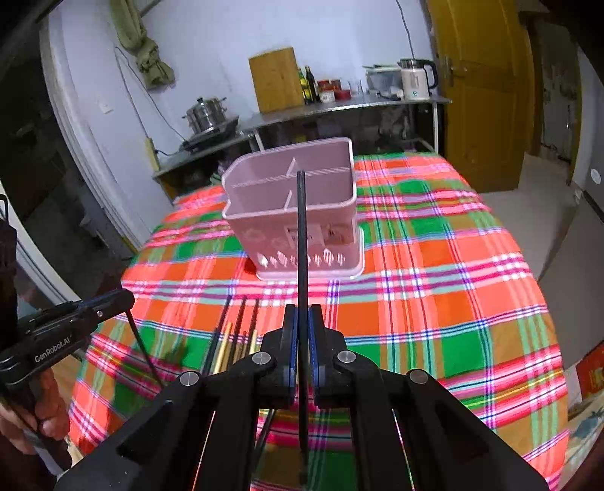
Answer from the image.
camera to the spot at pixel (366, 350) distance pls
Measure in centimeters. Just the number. 20.8
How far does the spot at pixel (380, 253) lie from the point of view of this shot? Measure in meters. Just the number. 0.290
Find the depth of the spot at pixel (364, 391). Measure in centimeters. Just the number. 6.1
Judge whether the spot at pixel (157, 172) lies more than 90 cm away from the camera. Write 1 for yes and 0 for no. 1
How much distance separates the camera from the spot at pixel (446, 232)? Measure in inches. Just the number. 10.9
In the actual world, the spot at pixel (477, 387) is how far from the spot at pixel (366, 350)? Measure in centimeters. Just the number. 12.3
